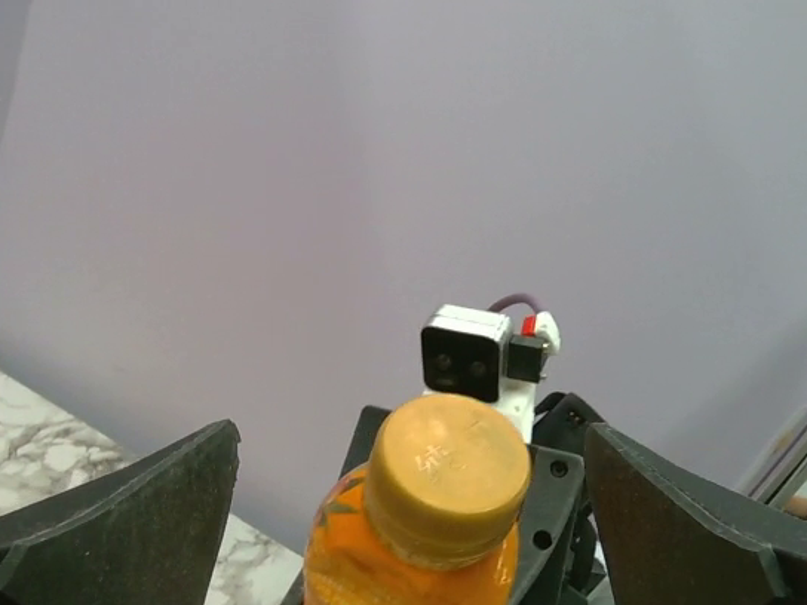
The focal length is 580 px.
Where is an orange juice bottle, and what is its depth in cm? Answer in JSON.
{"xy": [410, 564], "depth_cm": 14.6}
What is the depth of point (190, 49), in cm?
66.7
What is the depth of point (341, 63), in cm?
63.5
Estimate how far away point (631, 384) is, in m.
0.675
